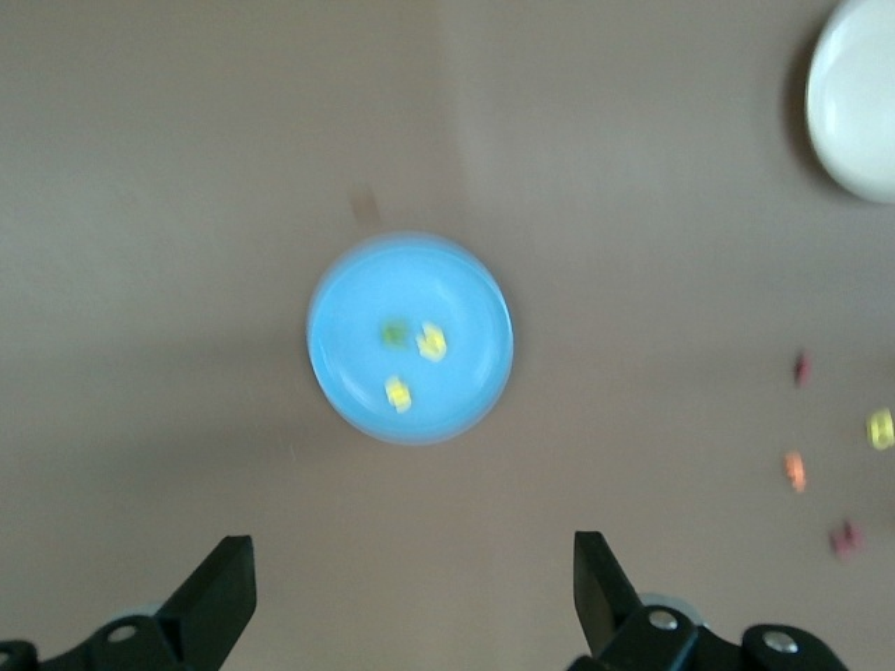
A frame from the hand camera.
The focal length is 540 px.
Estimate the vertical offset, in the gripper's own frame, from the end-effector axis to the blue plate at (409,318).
Up 5.2 cm.
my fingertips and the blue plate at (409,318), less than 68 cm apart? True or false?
True.
